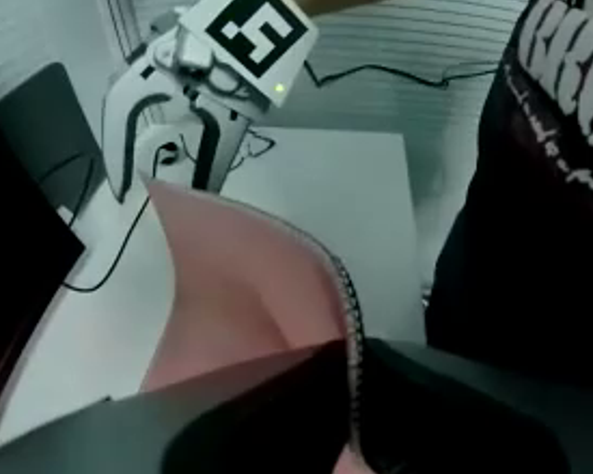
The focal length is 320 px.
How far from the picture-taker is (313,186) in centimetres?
58.2

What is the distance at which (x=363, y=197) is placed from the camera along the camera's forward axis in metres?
0.560

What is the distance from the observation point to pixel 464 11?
477mm

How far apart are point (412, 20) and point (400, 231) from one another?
1.359 feet

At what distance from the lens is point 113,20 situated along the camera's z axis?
56.4 cm

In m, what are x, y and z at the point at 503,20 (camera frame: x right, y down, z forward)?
(0.401, -0.419, 0.469)

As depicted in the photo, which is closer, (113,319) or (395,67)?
(113,319)

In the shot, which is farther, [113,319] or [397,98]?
[397,98]

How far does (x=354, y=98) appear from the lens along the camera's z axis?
2.204 ft

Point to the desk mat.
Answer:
(244, 302)

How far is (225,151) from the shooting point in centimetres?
26.8

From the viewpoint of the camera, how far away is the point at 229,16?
7.14 inches

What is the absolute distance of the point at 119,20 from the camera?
57.2cm

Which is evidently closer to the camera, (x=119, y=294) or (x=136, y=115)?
(x=136, y=115)

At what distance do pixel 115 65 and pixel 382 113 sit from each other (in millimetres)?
616

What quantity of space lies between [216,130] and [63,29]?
19.79 inches

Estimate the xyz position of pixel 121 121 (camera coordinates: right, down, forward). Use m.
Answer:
(-0.132, -0.081, 0.222)

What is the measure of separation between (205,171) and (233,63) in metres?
0.099
